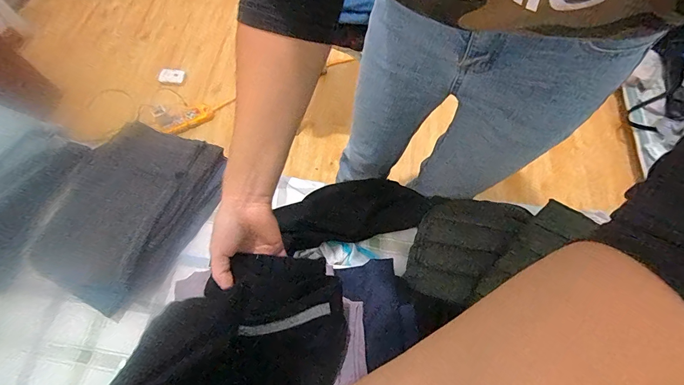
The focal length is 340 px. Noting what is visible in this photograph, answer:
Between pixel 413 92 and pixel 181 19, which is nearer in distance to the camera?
pixel 413 92

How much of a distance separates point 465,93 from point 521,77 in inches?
3.24

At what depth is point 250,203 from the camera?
354 millimetres

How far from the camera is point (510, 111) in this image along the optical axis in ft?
1.470

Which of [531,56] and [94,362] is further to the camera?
[94,362]

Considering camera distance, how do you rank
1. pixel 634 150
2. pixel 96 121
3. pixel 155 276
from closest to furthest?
pixel 155 276 → pixel 634 150 → pixel 96 121

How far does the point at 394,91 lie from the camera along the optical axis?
537 mm

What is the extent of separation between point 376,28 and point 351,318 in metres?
0.410

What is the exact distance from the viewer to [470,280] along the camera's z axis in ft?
1.678

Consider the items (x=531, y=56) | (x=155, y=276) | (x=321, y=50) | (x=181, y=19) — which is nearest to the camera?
(x=321, y=50)

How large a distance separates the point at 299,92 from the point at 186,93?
1.178 m

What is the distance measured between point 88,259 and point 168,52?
1.191 m

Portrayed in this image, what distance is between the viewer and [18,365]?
543 mm

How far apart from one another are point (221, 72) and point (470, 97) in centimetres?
121.3

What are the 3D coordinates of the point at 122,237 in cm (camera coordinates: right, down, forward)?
(-34.6, 7.1, 54.2)

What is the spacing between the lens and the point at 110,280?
20.91 inches

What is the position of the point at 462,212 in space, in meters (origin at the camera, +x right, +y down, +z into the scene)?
(0.201, 0.034, 0.571)

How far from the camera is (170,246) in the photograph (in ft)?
1.948

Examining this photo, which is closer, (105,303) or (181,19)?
(105,303)

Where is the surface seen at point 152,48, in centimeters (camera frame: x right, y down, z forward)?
(-79.7, -60.6, 144.7)

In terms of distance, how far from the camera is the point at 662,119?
1081mm

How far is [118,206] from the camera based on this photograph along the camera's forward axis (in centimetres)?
56.6

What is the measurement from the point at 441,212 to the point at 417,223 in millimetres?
48
